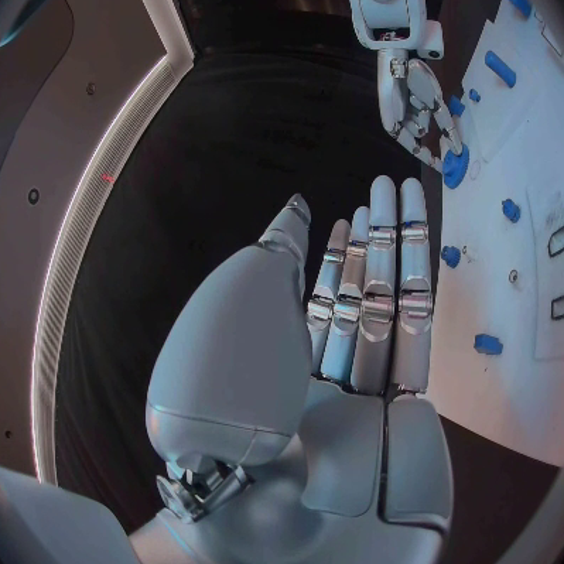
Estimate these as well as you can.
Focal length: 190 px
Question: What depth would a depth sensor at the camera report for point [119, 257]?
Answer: Roughly 27.5 in

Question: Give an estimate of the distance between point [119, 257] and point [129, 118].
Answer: Roughly 30.6 in

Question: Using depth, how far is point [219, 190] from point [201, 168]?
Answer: Roughly 6.1 in

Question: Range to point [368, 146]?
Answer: Roughly 25.3 in

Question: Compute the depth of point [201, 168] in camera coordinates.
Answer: Roughly 28.6 in

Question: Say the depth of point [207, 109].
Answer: Roughly 32.6 in

